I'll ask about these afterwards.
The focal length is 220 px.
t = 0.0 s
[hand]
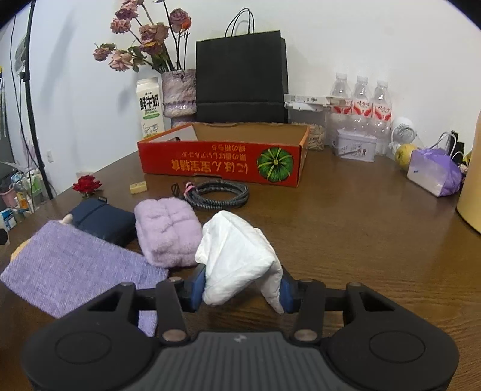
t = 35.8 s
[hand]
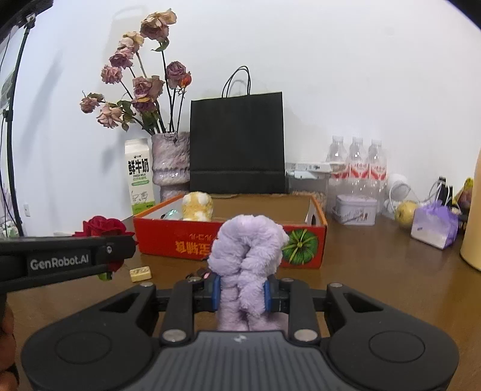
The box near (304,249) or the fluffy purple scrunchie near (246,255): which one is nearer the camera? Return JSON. {"value": "fluffy purple scrunchie"}
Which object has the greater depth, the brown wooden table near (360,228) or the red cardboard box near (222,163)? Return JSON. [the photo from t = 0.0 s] {"value": "red cardboard box"}
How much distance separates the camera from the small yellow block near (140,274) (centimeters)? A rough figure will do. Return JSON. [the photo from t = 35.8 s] {"value_cm": 30}
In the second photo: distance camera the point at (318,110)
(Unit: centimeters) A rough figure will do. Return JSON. {"value_cm": 57}
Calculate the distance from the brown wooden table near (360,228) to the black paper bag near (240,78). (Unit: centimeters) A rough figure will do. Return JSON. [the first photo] {"value_cm": 47}
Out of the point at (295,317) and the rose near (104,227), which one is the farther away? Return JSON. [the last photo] {"value": "rose near (104,227)"}
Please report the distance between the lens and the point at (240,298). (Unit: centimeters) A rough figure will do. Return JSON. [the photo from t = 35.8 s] {"value_cm": 11}
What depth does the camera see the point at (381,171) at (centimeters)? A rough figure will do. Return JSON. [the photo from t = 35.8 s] {"value_cm": 53}
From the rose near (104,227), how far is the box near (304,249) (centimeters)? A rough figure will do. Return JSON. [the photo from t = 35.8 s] {"value_cm": 26}
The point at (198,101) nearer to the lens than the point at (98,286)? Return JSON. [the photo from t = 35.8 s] {"value": false}
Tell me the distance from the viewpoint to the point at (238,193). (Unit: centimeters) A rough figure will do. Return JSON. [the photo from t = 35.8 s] {"value_cm": 57}
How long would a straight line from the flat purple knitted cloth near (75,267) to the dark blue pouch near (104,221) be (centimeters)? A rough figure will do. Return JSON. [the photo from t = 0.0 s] {"value_cm": 10}
